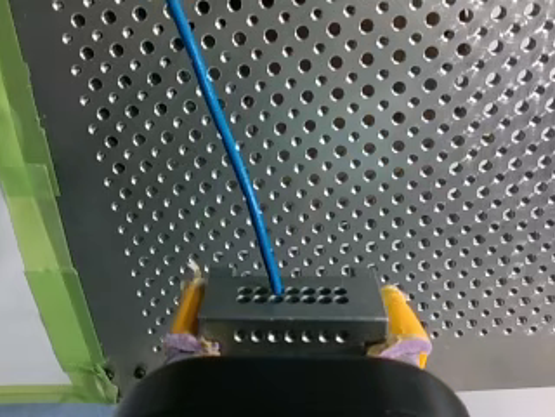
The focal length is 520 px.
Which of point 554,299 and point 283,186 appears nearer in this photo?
point 283,186

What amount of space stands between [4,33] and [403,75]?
258 millimetres

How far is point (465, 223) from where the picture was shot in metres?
0.387

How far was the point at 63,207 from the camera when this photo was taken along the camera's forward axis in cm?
40.0

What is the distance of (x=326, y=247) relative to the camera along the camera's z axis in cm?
40.3

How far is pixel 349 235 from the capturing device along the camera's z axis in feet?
1.302

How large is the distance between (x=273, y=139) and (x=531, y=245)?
0.211m

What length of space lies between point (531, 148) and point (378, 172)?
4.15 inches

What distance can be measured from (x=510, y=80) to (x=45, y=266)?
372mm

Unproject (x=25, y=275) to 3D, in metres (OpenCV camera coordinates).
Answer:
(-0.206, 0.055, 0.431)

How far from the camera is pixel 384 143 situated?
363mm

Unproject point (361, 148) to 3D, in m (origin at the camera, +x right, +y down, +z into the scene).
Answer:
(0.059, -0.042, 0.365)

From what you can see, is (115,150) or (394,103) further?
(115,150)

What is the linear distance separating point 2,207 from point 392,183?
295 millimetres

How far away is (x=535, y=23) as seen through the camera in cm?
32.3

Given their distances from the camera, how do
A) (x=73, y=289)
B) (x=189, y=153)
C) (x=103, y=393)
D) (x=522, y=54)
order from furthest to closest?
(x=103, y=393) → (x=73, y=289) → (x=189, y=153) → (x=522, y=54)

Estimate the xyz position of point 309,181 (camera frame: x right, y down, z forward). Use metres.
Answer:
(0.023, -0.020, 0.381)

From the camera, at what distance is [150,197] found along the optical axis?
391 millimetres

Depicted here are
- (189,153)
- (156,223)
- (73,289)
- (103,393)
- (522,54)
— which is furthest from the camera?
(103,393)

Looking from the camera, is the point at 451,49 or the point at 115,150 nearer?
the point at 451,49

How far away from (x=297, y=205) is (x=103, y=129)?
0.484 ft

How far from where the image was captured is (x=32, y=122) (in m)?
0.370

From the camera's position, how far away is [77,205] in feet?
1.305
